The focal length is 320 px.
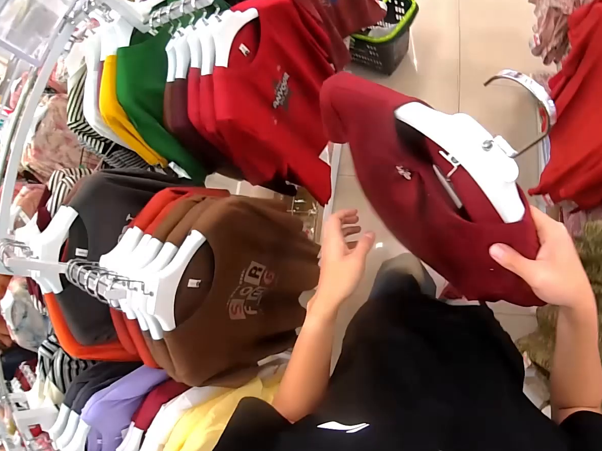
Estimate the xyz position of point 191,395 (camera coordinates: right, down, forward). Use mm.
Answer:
(-288, 399, 651)

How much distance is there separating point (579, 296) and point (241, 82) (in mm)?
749

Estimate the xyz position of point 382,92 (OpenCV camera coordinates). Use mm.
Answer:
(77, -137, 293)

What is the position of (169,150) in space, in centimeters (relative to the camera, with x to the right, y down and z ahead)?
(-35.5, -18.8, 76.1)

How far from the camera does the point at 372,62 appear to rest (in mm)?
1527

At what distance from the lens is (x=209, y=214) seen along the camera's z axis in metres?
0.59

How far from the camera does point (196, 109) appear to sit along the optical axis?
65.6cm

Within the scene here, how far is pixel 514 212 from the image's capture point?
0.806 feet

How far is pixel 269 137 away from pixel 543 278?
27.47 inches

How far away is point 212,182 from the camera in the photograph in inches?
71.47

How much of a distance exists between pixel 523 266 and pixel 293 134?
0.77 m

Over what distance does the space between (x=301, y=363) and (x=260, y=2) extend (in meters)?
0.77

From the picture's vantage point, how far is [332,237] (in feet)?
1.49

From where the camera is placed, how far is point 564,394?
27.2cm

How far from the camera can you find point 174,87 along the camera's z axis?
0.66 meters

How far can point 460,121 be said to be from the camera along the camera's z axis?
22.4cm
